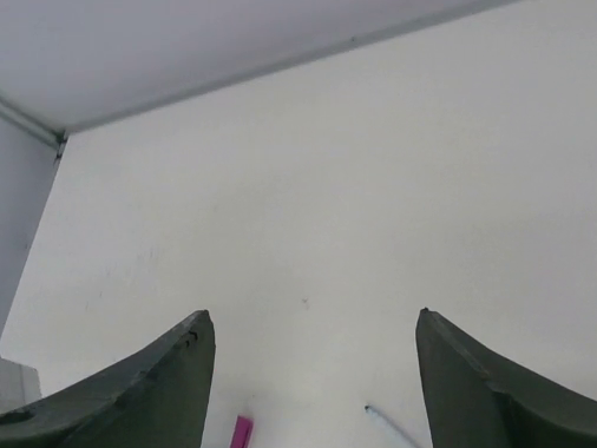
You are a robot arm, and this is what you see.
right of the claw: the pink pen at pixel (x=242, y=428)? No
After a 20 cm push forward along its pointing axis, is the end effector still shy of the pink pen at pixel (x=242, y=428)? No
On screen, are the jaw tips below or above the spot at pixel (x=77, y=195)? Below
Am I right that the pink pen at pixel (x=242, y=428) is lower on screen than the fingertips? Yes
